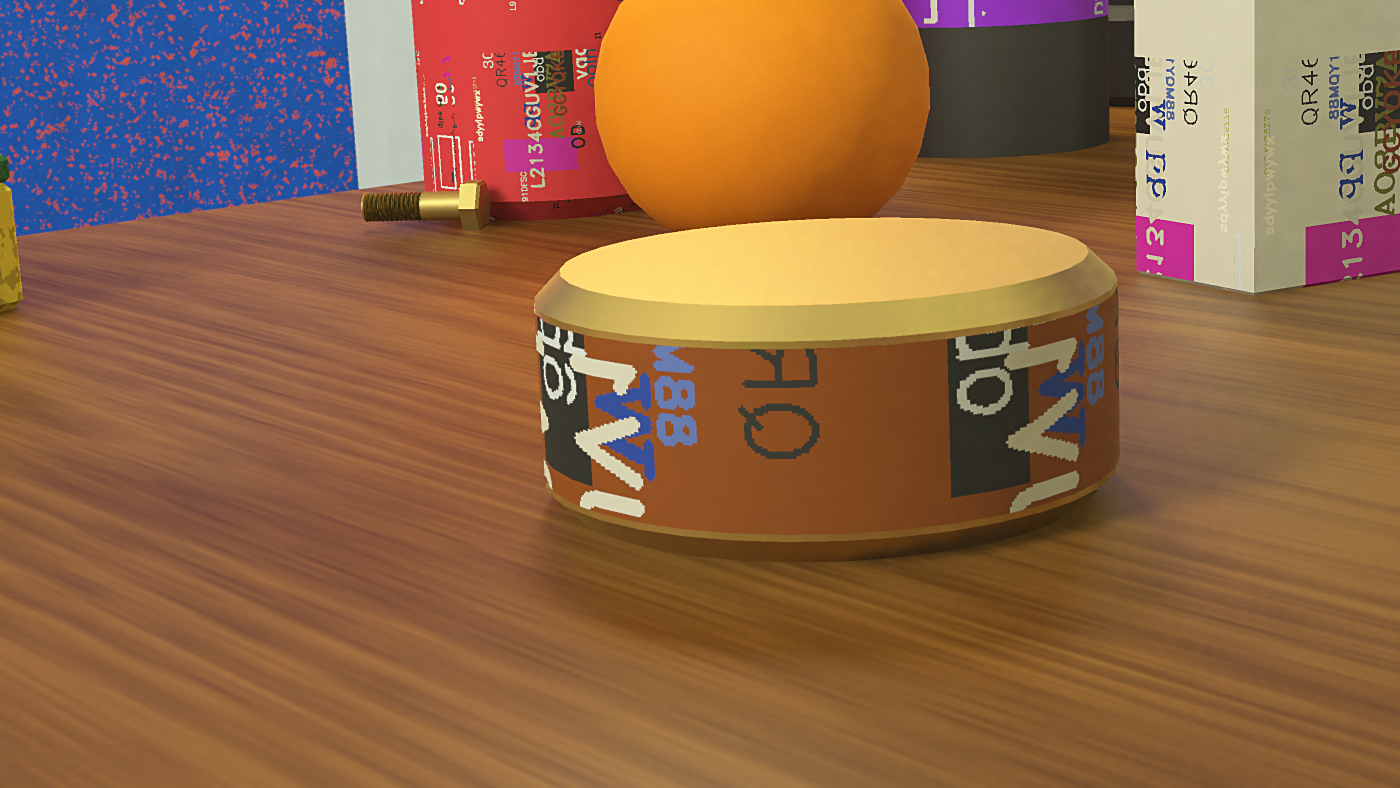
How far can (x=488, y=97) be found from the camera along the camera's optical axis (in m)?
0.642

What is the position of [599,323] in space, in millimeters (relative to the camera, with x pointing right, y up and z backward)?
(-14, 10, -326)

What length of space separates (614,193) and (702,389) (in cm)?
33.7

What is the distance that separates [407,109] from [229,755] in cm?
177.9

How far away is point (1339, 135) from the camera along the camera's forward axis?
1.632ft

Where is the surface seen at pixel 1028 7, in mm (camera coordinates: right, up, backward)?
(100, 117, -729)

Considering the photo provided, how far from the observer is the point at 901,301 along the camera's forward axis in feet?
1.033

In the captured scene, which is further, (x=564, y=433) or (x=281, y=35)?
(x=281, y=35)

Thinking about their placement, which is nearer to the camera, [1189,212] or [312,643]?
[312,643]

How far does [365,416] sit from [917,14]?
0.360 m

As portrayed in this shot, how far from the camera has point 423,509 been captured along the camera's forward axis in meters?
0.359

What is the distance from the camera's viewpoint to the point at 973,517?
32.0 cm

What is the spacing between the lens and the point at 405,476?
0.379 metres

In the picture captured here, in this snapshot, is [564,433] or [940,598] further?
[564,433]

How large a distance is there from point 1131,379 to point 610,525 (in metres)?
0.128

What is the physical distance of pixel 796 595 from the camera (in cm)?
30.8

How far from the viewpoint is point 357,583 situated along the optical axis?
32.3 centimetres

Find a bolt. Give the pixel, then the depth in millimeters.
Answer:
[432,205], 640 millimeters
